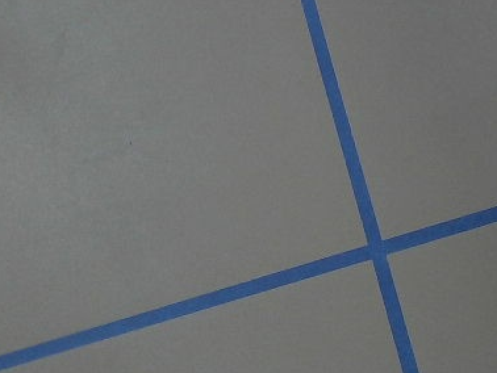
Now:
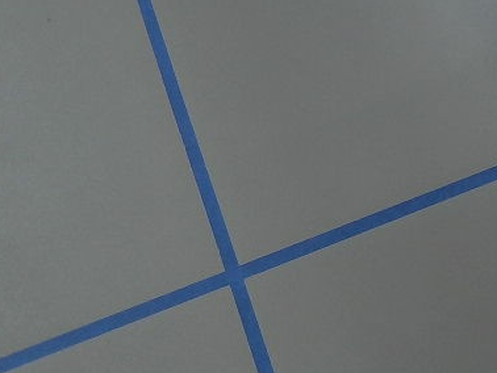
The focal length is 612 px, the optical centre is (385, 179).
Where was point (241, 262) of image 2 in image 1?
[384, 236]
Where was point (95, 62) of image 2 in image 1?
[245, 21]
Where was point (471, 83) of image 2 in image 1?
out of view
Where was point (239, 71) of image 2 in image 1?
[391, 37]
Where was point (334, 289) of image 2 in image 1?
[480, 274]
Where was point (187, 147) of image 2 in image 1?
[334, 114]
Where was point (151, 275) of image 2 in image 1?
[294, 242]
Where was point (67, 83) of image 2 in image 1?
[218, 41]
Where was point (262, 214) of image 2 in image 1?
[408, 189]
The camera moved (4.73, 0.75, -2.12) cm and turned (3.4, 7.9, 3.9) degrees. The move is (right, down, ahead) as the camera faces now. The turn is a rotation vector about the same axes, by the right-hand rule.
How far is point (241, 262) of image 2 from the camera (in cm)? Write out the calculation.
Same point in image 1: (384, 236)
Lens distortion: small
Without the rotation = (384, 236) rotated by (-3.4, -7.9, -3.9) degrees = (304, 276)
Parallax in x = 304 - 241 = 63 px
Pixels from centre = 304 - 385 = -81 px
Depth = (focal length * move right - pixels from centre * move ahead) / parallax = (612 * 4.73 - (-81) * (-2.12)) / 63 = (2894.76 - 171.72) / 63 = 2723.04 / 63 = 43.2 cm
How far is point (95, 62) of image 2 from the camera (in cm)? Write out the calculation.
Same point in image 1: (245, 21)
Lens distortion: small
Without the rotation = (245, 21) rotated by (-3.4, -7.9, -3.9) degrees = (146, 66)
Parallax in x = 146 - 95 = 51 px
Pixels from centre = 146 - 385 = -239 px
Depth = (focal length * move right - pixels from centre * move ahead) / parallax = (612 * 4.73 - (-239) * (-2.12)) / 51 = (2894.76 - 506.68) / 51 = 2388.08 / 51 = 46.8 cm
